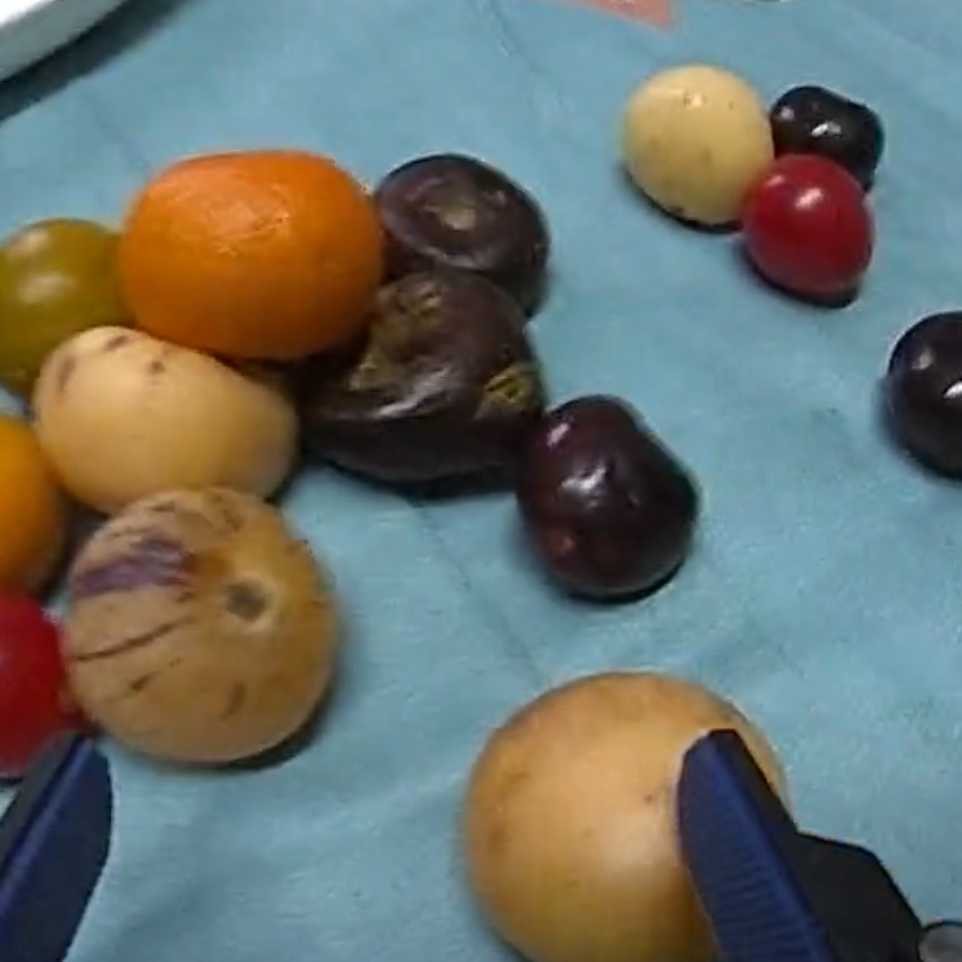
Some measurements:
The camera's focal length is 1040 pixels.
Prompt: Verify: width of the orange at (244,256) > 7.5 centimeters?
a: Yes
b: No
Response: b: No

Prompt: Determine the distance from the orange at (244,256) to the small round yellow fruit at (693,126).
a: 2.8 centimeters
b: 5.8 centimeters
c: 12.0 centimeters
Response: c: 12.0 centimeters

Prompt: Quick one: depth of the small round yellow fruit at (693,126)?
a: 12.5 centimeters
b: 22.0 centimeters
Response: b: 22.0 centimeters

